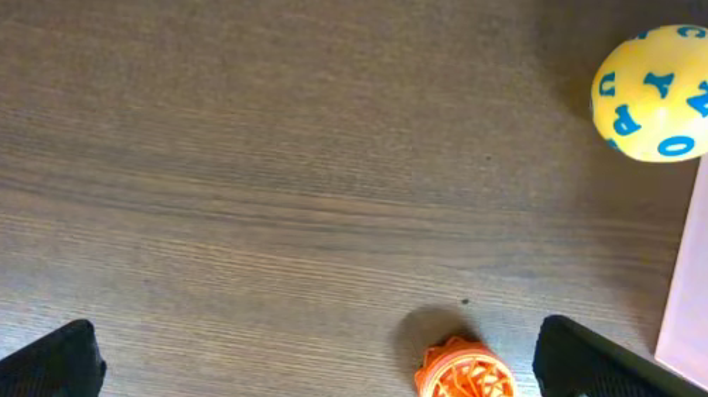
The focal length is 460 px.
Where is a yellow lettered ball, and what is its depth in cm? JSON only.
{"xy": [674, 89], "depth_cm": 20.0}
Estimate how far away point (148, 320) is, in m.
0.260
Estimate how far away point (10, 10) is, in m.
0.246
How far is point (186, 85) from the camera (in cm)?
25.2
